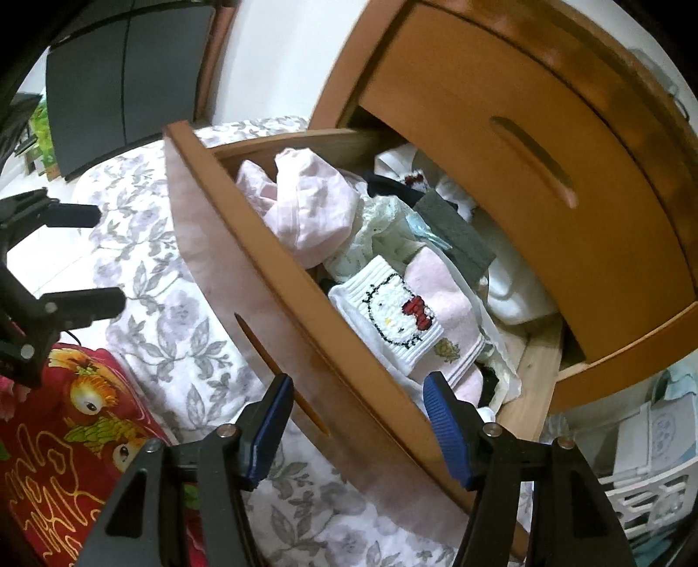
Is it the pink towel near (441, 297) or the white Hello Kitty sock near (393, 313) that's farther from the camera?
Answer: pink towel
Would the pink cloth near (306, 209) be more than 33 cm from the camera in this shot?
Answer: no
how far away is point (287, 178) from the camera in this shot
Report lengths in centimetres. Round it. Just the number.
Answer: 15
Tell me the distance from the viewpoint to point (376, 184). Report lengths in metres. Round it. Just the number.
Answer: 0.25
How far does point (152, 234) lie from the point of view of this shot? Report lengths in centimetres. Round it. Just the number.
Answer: 35
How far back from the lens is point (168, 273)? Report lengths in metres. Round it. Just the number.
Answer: 0.34
